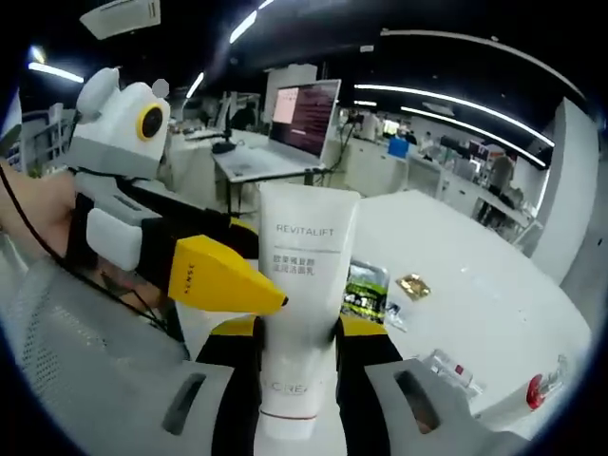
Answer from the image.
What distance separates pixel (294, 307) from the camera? I'd say 10.0 cm.
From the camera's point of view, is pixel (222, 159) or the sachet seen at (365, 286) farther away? It's pixel (222, 159).
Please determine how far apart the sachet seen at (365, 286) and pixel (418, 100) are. 583.9 cm
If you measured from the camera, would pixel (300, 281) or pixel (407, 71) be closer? Pixel (300, 281) is in front.
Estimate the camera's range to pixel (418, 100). It's roughly 387.2 cm from the lens.
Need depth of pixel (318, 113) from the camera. That's 49.1 cm.
